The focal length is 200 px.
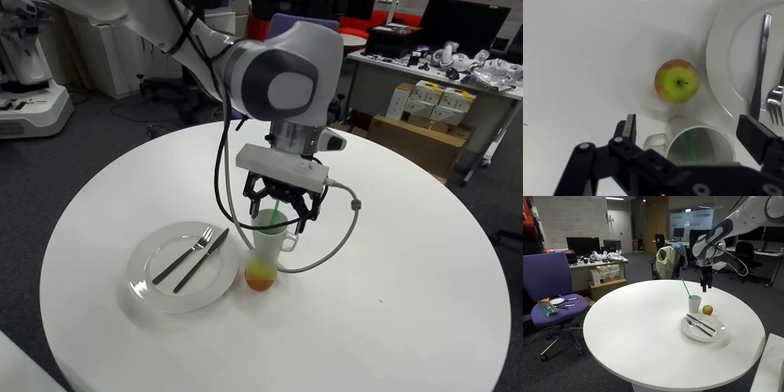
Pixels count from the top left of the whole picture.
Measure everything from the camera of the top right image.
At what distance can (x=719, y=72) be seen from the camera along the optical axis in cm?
32.7

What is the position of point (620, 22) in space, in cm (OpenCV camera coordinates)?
(-5.4, -12.3, 32.3)

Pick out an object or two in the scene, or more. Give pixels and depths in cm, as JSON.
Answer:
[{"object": "knife", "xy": [762, 57], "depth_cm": 33.3}, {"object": "white cup", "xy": [677, 128], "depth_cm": 27.3}]

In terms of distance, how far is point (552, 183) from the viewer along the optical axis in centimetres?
35.9

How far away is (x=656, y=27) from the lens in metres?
0.326

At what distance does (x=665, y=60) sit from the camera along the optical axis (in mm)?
334

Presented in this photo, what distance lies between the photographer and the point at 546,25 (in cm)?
32.0

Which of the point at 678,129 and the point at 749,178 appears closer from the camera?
the point at 749,178

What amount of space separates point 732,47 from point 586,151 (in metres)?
0.298

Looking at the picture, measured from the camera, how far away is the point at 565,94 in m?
0.336

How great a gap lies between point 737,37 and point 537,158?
40.0 cm

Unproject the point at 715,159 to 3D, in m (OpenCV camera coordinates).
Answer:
(0.086, 0.086, 0.277)

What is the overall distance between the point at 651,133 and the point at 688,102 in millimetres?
84

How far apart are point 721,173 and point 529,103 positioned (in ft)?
1.124

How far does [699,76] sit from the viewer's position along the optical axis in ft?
1.113

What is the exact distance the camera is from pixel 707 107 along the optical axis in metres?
0.348

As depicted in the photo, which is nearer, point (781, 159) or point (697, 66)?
point (781, 159)

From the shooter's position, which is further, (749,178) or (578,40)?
(578,40)
